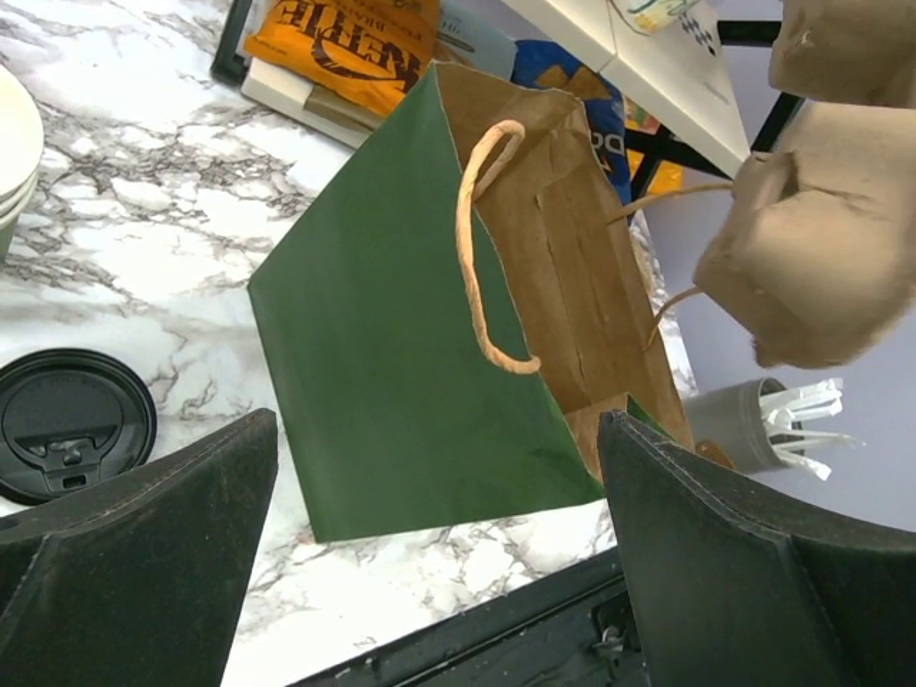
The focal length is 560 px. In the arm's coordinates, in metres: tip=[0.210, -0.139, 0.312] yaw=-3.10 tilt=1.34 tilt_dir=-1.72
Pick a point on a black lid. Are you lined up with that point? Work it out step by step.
Black lid: pixel (70, 425)
Going straight down, the gripper lands at: (174, 521)
Gap right in the picture ~ -0.071 m
Gap up in the picture ~ 0.048 m
Picture right, in the arm's axes = (cos(yaw), sin(yaw)) = (cos(-3.10), sin(-3.10)) = (-0.999, -0.042)
Picture up, in the arm's axes = (-sin(yaw), cos(yaw)) = (0.042, -0.999)
Move = gap right * picture right + gap up * picture up = -0.071 * (-0.999, -0.042) + 0.048 * (0.042, -0.999) = (0.073, -0.045) m
New position = tip + move = (0.210, -0.139) + (0.073, -0.045) = (0.283, -0.184) m
Length of the move = sqrt(0.073**2 + (-0.045)**2) = 0.086 m
Lined up (within 0.02 m)? 0.086 >= 0.02, so no
